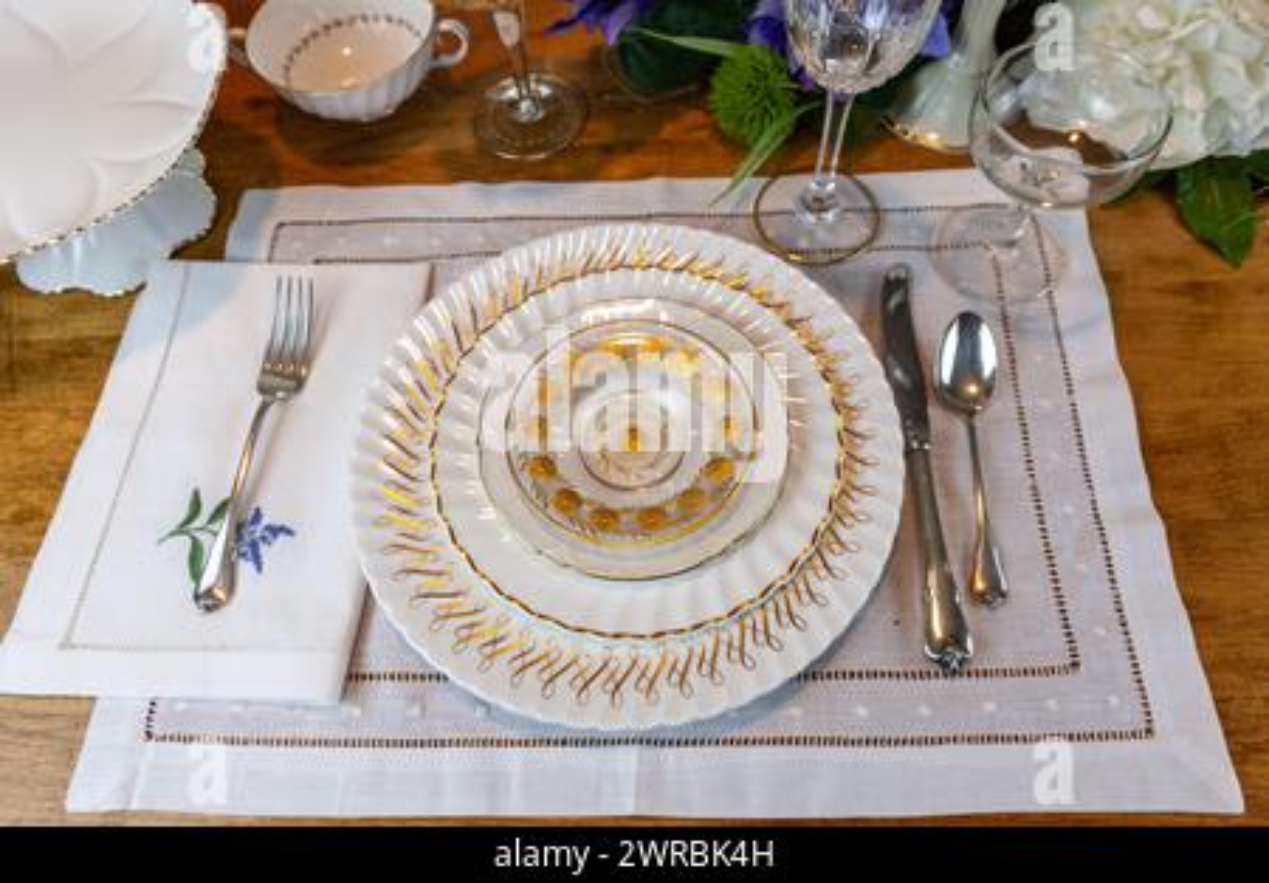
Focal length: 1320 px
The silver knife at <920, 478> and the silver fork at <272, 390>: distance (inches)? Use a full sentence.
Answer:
From the silver knife at <920, 478> to the silver fork at <272, 390> it is 12.9 in.
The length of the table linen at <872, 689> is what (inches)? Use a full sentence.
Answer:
The actual length of the table linen at <872, 689> is close to 19.3 in.
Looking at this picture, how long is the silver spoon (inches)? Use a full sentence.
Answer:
The longest visible dimension of the silver spoon is 5.8 in.
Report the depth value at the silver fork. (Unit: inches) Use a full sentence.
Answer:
Along the camera's viewing axis, the silver fork is 26.5 in out.
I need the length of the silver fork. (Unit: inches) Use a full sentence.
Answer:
Along its longest axis, the silver fork measures 7.0 in.
